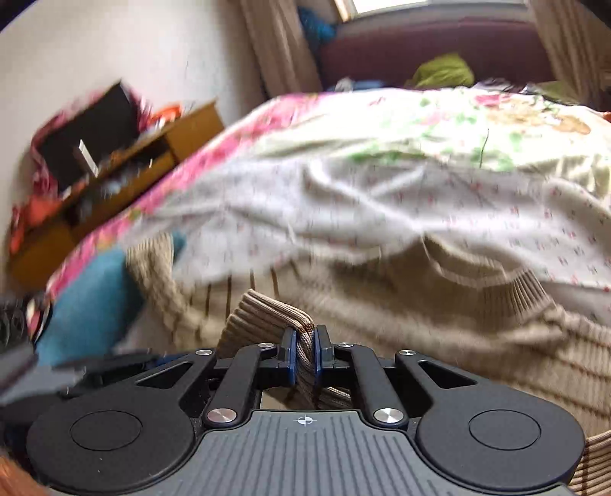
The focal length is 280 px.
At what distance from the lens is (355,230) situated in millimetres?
323

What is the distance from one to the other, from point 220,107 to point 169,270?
6.571 feet

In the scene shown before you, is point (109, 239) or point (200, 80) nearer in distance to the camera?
point (109, 239)

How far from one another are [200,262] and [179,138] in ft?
3.820

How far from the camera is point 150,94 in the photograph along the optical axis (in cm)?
142.7

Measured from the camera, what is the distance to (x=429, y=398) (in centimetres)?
6.4

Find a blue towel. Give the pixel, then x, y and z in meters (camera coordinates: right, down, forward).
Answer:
(88, 298), at (-0.311, 0.048, 0.318)

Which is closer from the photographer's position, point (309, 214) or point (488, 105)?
point (309, 214)

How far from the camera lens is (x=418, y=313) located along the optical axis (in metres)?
0.226

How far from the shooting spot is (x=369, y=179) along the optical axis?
0.415m

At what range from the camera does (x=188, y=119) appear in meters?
1.235

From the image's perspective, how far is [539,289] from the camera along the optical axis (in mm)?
183

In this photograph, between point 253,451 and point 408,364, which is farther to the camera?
point 408,364

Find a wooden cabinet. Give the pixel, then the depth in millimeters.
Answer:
[115, 160], 1033 millimeters

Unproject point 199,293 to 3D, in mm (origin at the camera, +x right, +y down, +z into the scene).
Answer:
(-125, 34, 317)

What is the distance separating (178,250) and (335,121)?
577mm

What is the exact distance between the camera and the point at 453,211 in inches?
12.41

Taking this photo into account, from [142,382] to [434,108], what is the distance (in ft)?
2.655

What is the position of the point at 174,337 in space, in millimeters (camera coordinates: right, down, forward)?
(-136, 76, 266)
